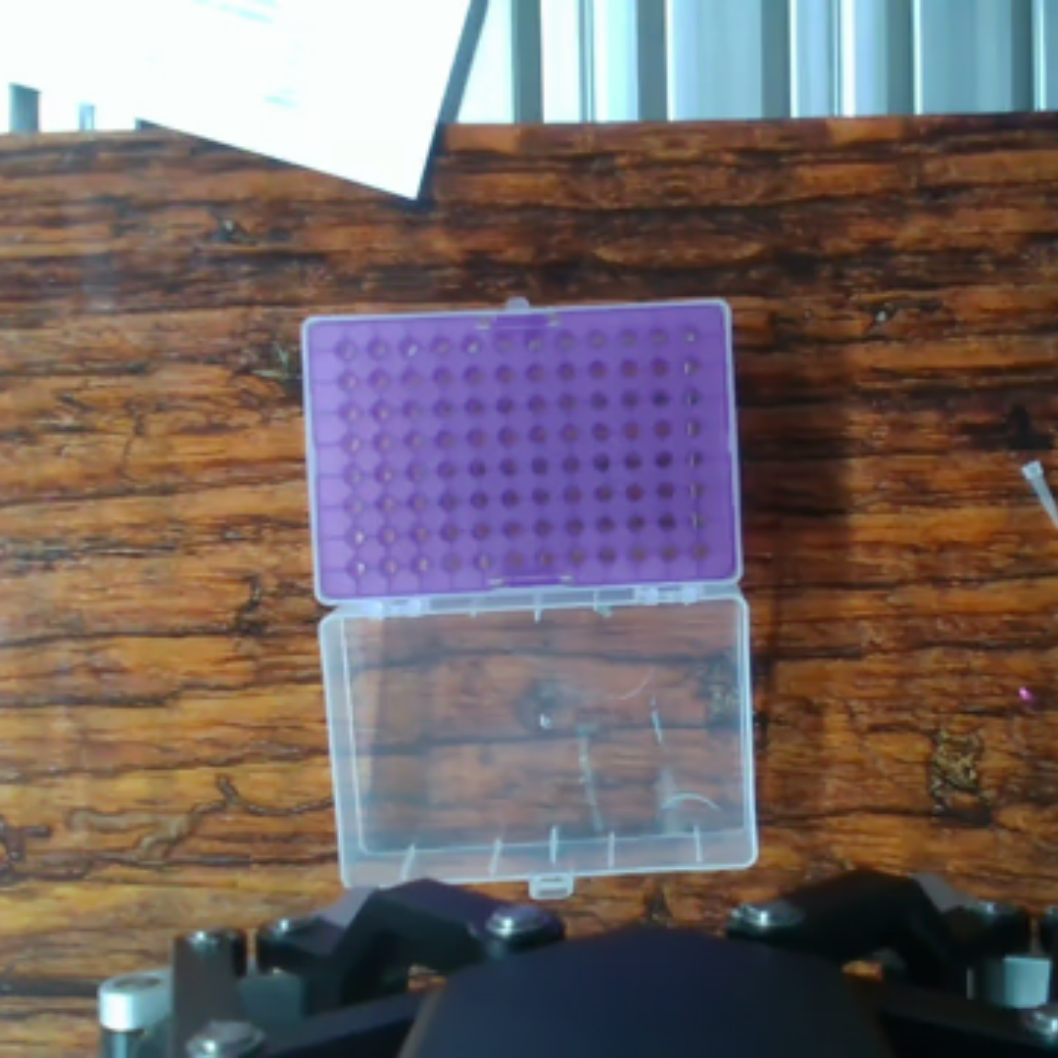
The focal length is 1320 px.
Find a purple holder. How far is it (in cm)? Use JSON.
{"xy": [521, 427], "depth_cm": 37.9}
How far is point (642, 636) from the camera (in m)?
0.423
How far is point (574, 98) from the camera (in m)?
0.426
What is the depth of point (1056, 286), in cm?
42.8
